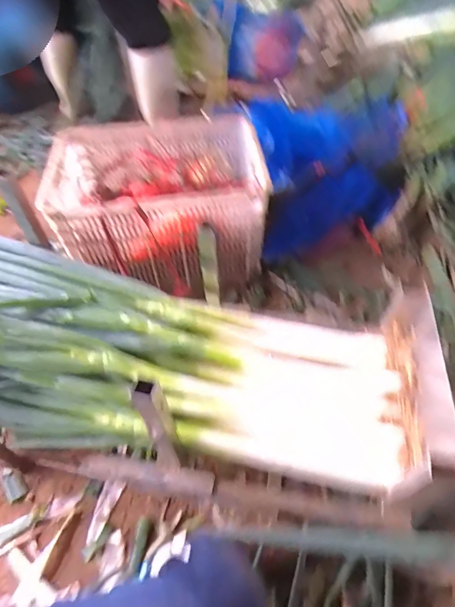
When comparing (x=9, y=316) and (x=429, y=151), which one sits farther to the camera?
(x=429, y=151)

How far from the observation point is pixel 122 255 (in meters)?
0.992

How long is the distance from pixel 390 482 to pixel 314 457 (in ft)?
0.362

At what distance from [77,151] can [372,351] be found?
0.945 metres

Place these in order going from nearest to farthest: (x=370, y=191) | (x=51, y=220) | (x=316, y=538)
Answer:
(x=316, y=538) < (x=51, y=220) < (x=370, y=191)

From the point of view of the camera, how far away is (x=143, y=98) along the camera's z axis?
4.764 ft

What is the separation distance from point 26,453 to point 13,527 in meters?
0.131

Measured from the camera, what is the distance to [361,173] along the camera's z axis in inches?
49.67

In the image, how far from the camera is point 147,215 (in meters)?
0.875

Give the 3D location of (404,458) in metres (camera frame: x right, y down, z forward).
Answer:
(0.258, 0.226, 0.557)

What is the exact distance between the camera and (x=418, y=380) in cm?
59.3

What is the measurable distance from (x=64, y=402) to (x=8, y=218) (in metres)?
1.046

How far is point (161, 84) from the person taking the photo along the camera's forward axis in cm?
150.7

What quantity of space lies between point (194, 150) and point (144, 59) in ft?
1.325

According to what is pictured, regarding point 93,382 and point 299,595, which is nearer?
point 93,382

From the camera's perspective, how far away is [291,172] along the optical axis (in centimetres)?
108.8

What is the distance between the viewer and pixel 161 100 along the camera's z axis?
1.621 meters

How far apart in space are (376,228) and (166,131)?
70.0cm

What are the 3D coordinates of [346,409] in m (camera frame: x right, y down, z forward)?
(0.192, 0.170, 0.615)

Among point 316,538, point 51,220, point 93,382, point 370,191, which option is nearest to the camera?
point 93,382

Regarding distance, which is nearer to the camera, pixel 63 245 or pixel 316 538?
pixel 316 538

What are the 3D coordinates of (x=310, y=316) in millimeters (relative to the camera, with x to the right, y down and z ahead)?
(209, 33, 958)

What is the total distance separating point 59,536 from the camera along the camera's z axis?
2.352 ft
